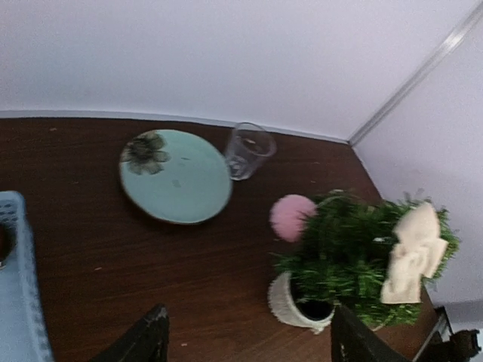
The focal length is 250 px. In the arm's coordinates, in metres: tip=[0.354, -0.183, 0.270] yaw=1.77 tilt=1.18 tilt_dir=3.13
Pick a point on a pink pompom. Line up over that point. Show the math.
Pink pompom: pixel (289, 213)
Going straight down, the gripper lands at: (158, 347)
Error right in the picture: about 0.113 m
Error up in the picture: about 0.163 m
Picture right, in the arm's axes = (cos(yaw), sin(yaw)) = (cos(1.77), sin(1.77)) = (-0.198, 0.980)
Picture up, in the arm's axes = (-sin(yaw), cos(yaw)) = (-0.980, -0.198)
Move = error right * picture right + error up * picture up = 0.113 * (-0.198, 0.980) + 0.163 * (-0.980, -0.198) = (-0.182, 0.078) m
New position = tip + move = (0.354, -0.183) + (-0.182, 0.078) = (0.172, -0.105) m
Distance to move = sqrt((-0.182)^2 + 0.078^2) = 0.198 m
Already lined up (within 0.02 m)? 0.198 >= 0.02, so no
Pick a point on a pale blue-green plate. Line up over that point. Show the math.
Pale blue-green plate: pixel (186, 192)
Going straight down, the gripper lands at: (158, 347)
Error right in the picture: about 0.003 m
Error up in the picture: about 0.246 m
Picture right, in the arm's axes = (cos(yaw), sin(yaw)) = (cos(1.77), sin(1.77)) = (-0.198, 0.980)
Picture up, in the arm's axes = (-sin(yaw), cos(yaw)) = (-0.980, -0.198)
Move = error right * picture right + error up * picture up = 0.003 * (-0.198, 0.980) + 0.246 * (-0.980, -0.198) = (-0.242, -0.046) m
New position = tip + move = (0.354, -0.183) + (-0.242, -0.046) = (0.112, -0.229) m
Distance to move = sqrt((-0.242)^2 + (-0.046)^2) = 0.246 m
Already lined up (within 0.02 m)? 0.246 >= 0.02, so no
